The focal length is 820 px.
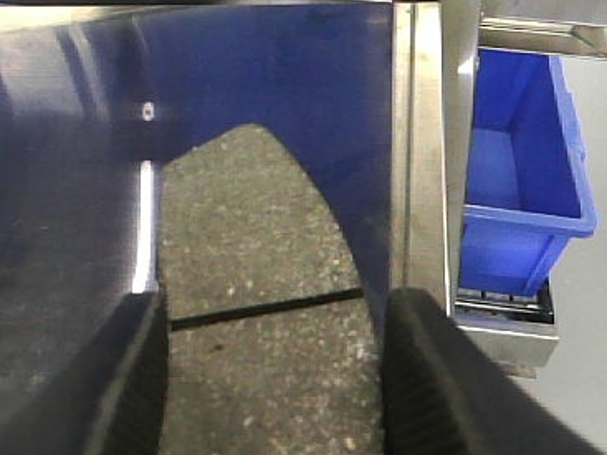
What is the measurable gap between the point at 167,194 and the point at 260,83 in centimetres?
39.8

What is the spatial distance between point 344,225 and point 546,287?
0.81m

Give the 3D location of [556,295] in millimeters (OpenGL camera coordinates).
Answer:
(403, -106, -1343)

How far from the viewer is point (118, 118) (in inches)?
20.71

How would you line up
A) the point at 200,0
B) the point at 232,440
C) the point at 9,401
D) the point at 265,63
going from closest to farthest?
the point at 232,440 → the point at 9,401 → the point at 265,63 → the point at 200,0

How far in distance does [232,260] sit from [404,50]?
1.416 ft

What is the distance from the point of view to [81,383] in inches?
3.70

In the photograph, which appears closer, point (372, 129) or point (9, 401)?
point (9, 401)

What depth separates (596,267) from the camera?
1376mm

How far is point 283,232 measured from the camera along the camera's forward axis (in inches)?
5.92

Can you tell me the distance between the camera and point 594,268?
1.37 meters

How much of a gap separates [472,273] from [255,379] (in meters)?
1.06

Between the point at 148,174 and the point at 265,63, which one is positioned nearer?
the point at 148,174

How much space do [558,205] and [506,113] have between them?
290mm

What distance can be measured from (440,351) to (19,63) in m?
0.53

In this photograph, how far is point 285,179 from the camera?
158 millimetres

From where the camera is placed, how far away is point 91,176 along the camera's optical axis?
1.619ft

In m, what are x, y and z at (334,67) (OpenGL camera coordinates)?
(0.021, 0.109, -0.545)

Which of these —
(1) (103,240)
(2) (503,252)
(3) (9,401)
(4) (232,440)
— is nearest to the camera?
(4) (232,440)

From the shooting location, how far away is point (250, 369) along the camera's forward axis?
0.12 m

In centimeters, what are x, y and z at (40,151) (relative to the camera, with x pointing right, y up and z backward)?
(-16.6, 4.8, -51.0)

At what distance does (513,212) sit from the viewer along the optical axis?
3.394ft

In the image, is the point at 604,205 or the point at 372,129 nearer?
the point at 372,129
